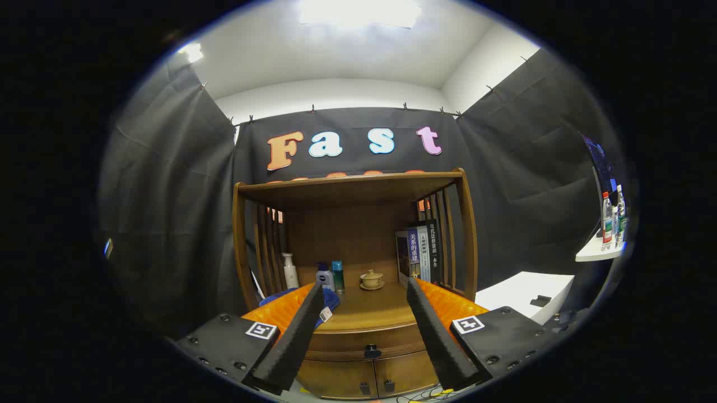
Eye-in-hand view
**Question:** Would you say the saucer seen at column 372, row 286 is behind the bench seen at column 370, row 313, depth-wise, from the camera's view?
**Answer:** Yes.

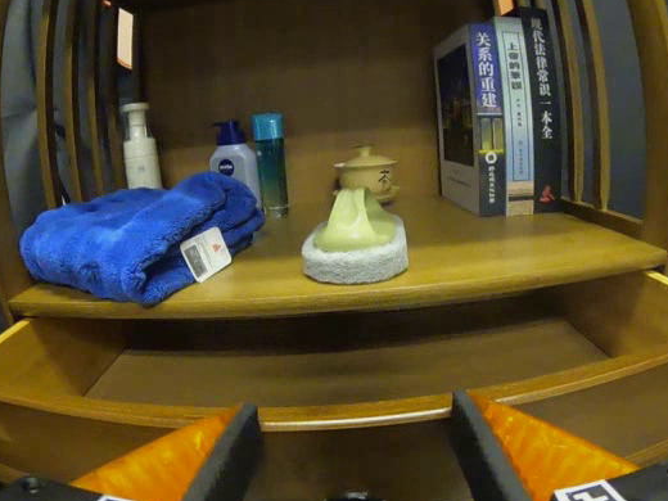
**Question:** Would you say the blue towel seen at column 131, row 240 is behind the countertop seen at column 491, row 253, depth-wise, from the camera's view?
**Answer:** No.

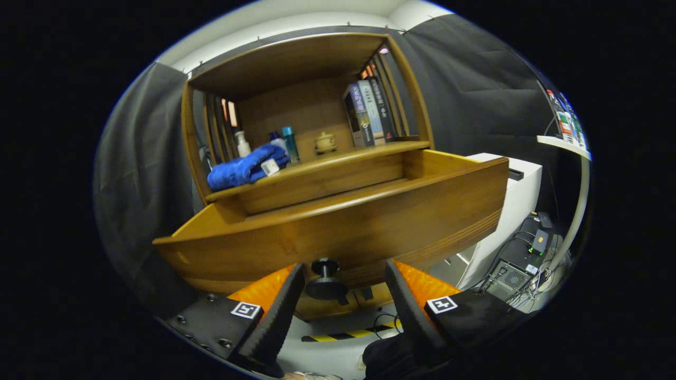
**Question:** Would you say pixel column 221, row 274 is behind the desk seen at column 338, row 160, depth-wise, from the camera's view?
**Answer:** No.

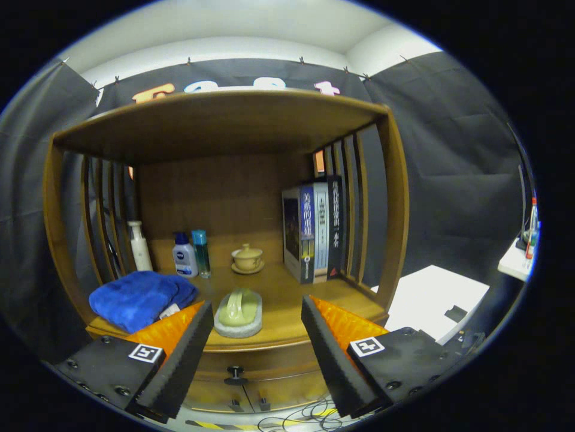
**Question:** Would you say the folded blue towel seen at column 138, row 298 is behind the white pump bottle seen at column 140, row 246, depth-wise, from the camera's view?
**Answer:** No.

